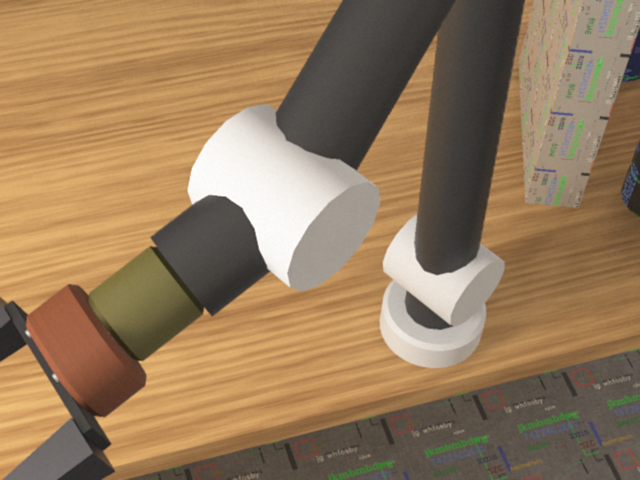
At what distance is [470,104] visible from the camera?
88.2cm

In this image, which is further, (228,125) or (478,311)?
(478,311)

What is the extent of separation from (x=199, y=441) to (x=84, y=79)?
448 mm

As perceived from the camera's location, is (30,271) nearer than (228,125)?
No

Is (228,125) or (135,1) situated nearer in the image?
(228,125)

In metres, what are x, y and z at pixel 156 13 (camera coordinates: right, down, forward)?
(-0.179, -0.248, 1.402)

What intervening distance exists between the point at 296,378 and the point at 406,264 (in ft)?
0.475

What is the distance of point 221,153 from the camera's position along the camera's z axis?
669 mm

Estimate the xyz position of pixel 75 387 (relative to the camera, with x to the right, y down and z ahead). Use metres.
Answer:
(-0.124, 0.075, 0.647)

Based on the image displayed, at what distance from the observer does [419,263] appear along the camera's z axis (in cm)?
106.1

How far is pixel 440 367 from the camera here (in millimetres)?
1128

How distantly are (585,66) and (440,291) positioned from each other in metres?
0.243

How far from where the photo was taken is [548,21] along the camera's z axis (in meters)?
1.219

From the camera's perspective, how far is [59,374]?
649 mm

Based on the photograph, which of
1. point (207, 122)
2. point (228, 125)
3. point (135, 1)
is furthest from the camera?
point (135, 1)

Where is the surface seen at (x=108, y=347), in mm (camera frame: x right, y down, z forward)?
(-107, 55, 649)

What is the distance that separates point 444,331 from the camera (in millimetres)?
1115

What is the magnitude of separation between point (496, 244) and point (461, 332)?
14.2 centimetres

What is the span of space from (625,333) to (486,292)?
163 mm

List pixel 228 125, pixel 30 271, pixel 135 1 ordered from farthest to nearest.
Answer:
pixel 135 1
pixel 30 271
pixel 228 125

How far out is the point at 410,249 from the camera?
1.066 m

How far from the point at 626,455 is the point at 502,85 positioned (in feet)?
3.807

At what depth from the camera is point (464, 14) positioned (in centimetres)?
81.9
